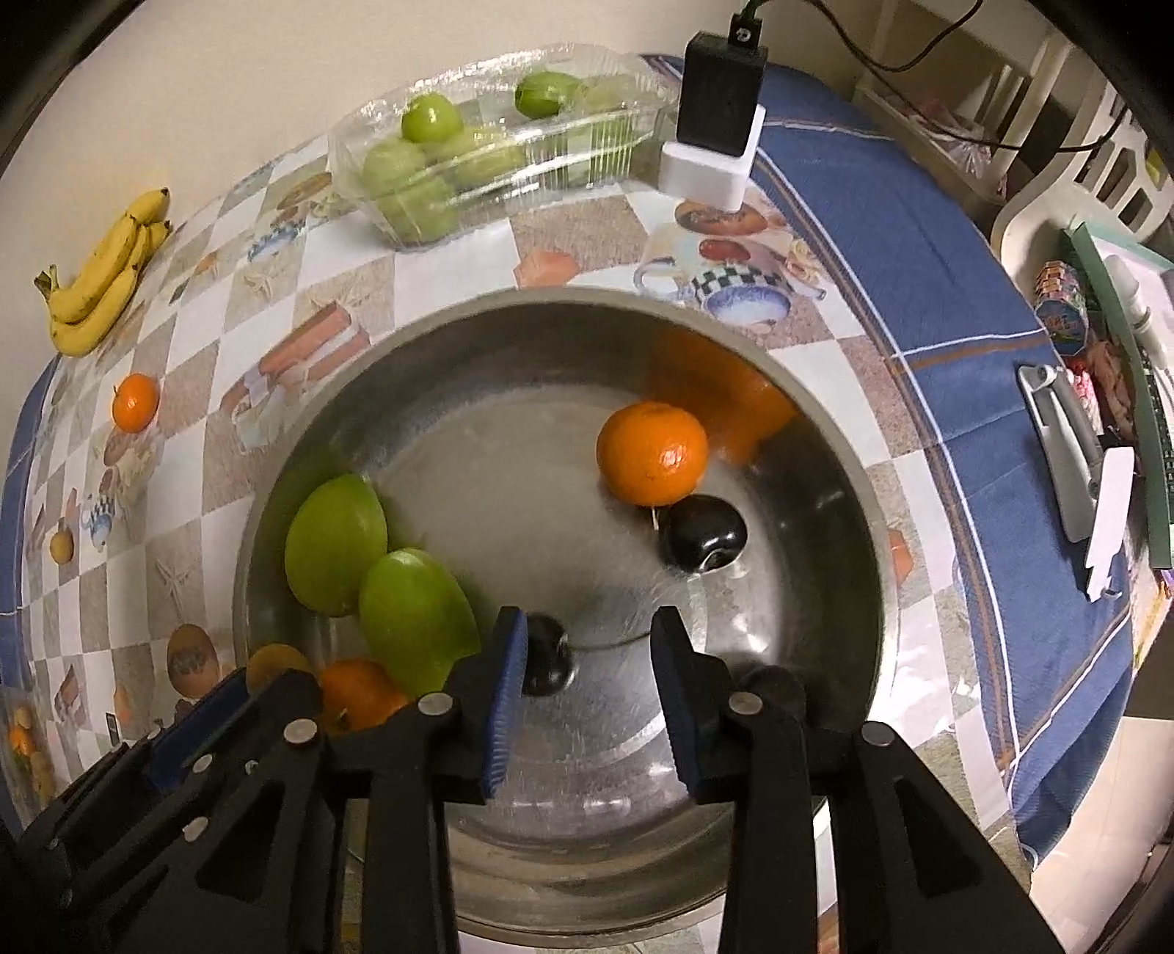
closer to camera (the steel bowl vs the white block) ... The steel bowl.
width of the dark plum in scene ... 1.2 inches.
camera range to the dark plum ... 5.5 inches.
